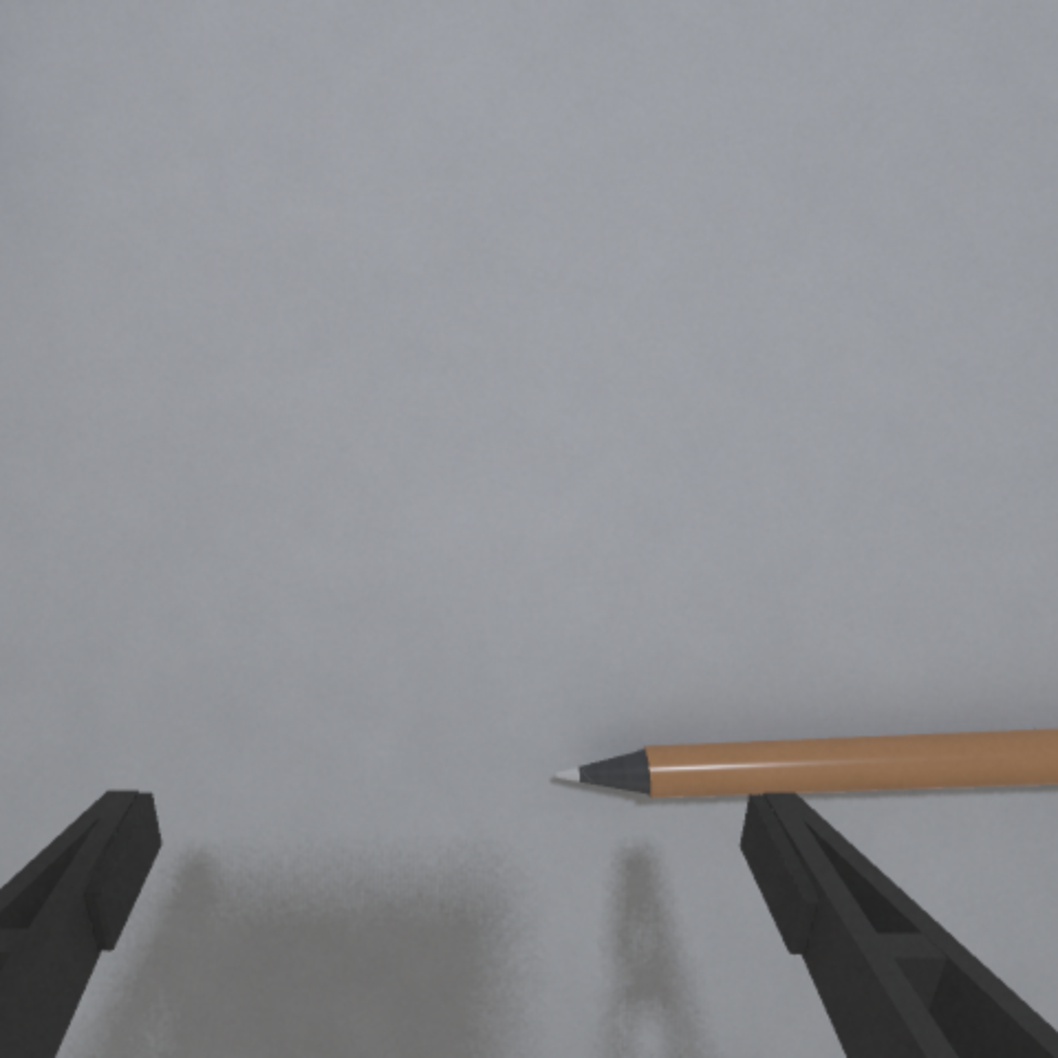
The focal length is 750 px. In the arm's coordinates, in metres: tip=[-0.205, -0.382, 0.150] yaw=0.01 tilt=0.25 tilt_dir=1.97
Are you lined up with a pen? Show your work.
Pen: pixel (878, 763)
Where the gripper would land: (476, 672)
Offset right in the picture ≈ 0.077 m
Offset up in the picture ≈ -0.013 m
Picture right, in the arm's axes = (cos(yaw), sin(yaw)) = (cos(0.01), sin(0.01)) = (1.000, 0.010)
Picture up, in the arm's axes = (-sin(yaw), cos(yaw)) = (-0.010, 1.000)
Move = offset right × picture right + offset up × picture up = 0.077 × (1.000, 0.010) + (-0.013) × (-0.010, 1.000) = (0.077, -0.012) m
Target = tip + move = (-0.205, -0.382) + (0.077, -0.012) = (-0.128, -0.394) m
Length of the move = √(0.077² + (-0.012)²) = 0.078 m
Lined up (within 0.02 m)? 0.078 ≥ 0.02, so no
